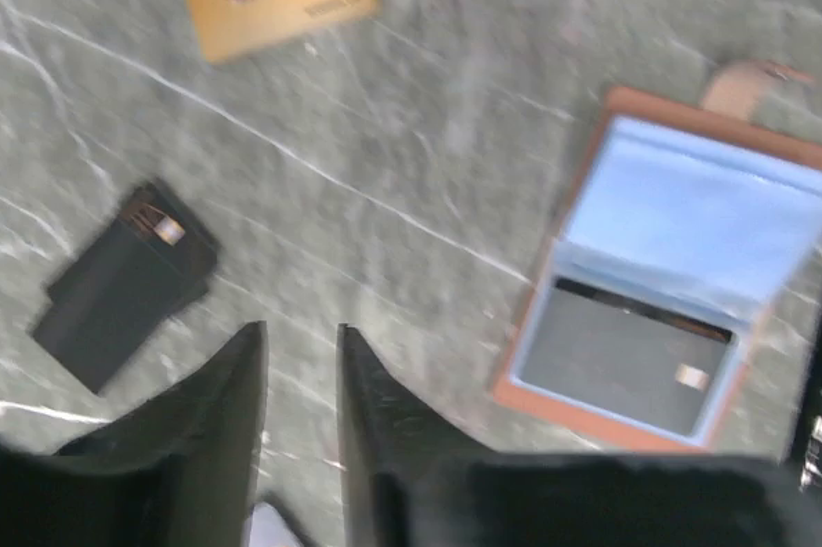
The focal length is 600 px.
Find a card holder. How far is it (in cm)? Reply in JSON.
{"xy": [674, 305], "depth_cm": 27.5}
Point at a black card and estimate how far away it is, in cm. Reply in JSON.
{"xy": [126, 285], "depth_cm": 31.2}
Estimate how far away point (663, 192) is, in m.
0.257
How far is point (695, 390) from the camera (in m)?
0.279
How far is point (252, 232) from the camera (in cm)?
30.8
